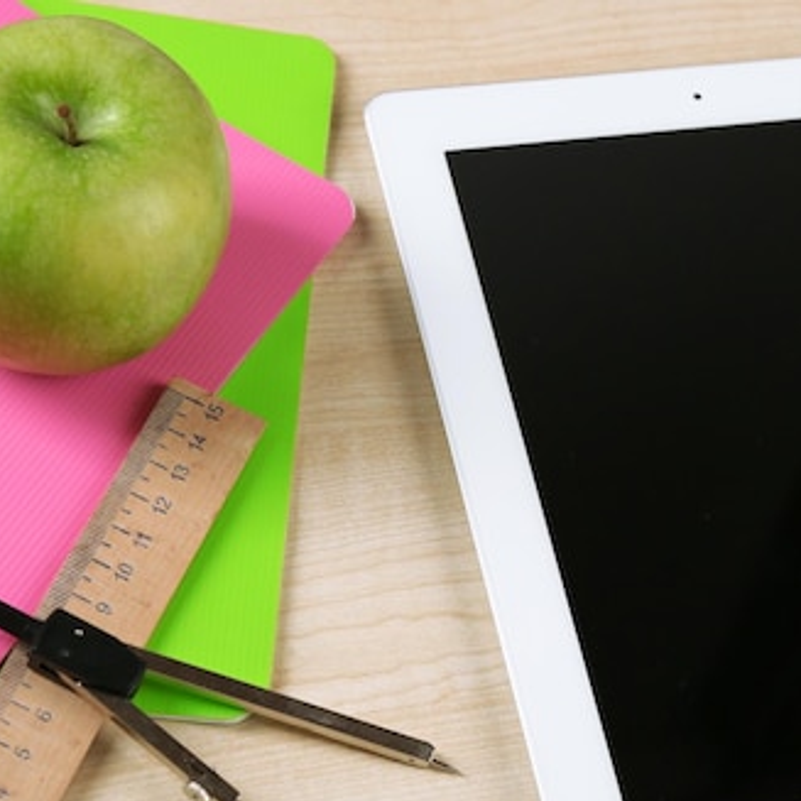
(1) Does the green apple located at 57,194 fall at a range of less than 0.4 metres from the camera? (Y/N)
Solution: N
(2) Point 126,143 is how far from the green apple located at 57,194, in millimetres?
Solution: 22 millimetres
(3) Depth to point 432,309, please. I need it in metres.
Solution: 0.646 metres
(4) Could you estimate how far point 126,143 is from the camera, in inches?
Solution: 22.7 inches
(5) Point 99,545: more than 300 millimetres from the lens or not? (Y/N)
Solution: Y
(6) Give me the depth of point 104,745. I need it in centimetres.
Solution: 59.9 centimetres
